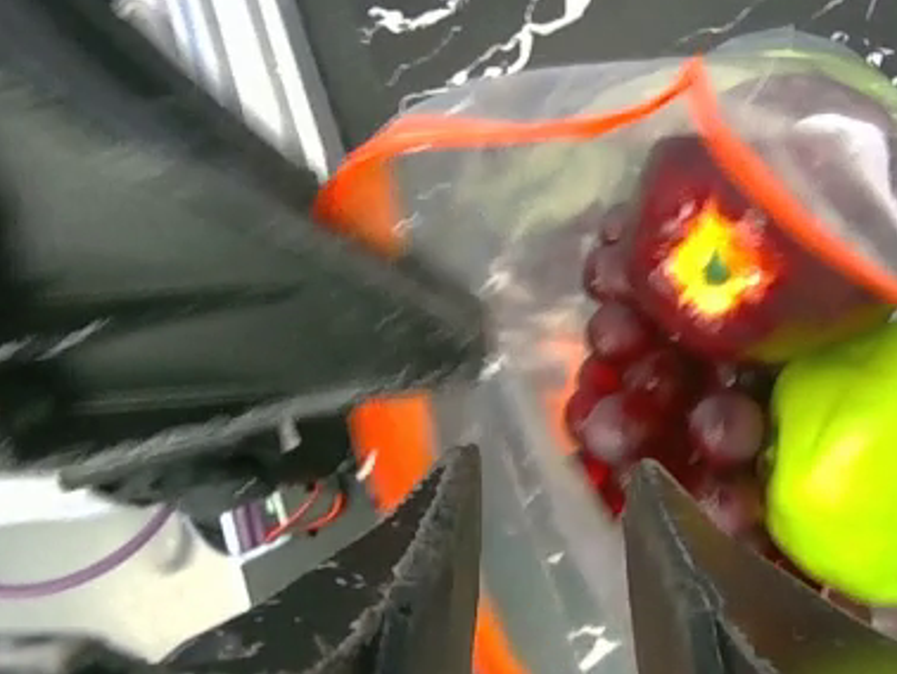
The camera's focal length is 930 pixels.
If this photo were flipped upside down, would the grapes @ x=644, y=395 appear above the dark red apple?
yes
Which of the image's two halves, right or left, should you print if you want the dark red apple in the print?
right
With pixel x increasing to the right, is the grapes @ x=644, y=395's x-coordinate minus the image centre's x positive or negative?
positive
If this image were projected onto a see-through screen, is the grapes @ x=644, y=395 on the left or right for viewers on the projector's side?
right
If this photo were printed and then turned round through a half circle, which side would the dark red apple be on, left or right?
left
